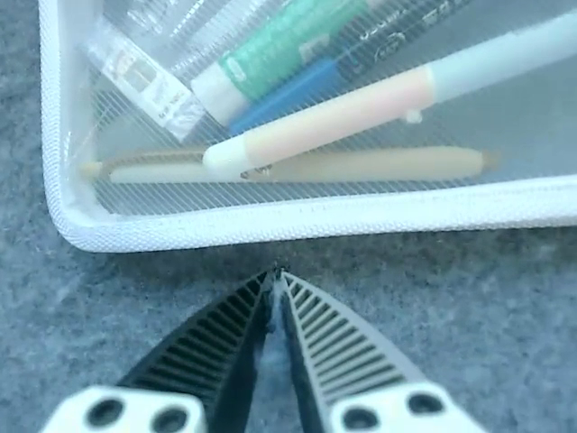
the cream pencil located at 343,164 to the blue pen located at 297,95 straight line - 1.2 inches
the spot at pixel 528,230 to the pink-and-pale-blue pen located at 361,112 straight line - 2.4 inches
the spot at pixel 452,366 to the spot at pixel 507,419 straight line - 0.8 inches
